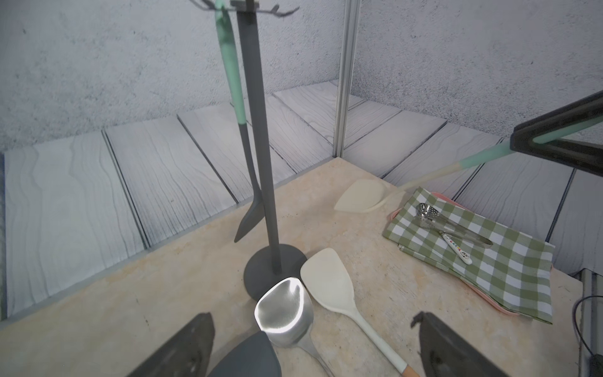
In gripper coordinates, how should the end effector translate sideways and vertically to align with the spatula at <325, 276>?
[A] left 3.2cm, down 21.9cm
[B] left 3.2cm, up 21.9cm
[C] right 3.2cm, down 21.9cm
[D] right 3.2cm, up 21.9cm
C
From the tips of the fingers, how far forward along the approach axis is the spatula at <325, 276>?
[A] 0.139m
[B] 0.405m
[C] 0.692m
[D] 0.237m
D
